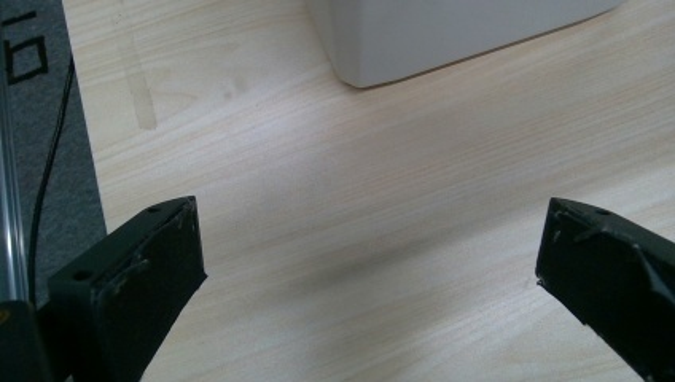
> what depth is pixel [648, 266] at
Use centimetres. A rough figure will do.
6
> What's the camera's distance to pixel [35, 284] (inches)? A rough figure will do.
31
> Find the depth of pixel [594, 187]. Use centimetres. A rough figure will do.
16
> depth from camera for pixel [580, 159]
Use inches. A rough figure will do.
7
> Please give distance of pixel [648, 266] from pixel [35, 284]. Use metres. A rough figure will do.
1.06
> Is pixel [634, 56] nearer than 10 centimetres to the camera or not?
no
